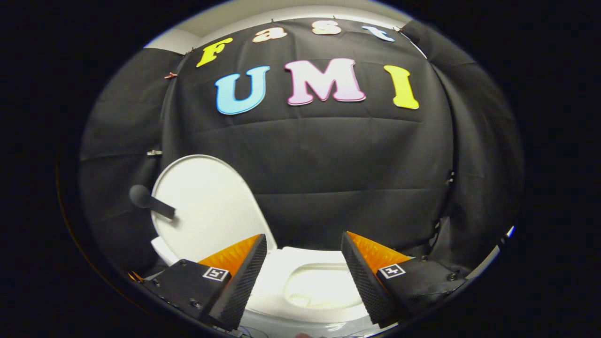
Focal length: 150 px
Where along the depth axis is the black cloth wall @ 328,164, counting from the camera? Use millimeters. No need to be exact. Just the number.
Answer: 691
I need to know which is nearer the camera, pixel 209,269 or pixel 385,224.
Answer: pixel 209,269
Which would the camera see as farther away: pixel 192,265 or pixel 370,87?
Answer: pixel 370,87
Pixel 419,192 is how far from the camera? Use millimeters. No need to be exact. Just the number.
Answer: 672
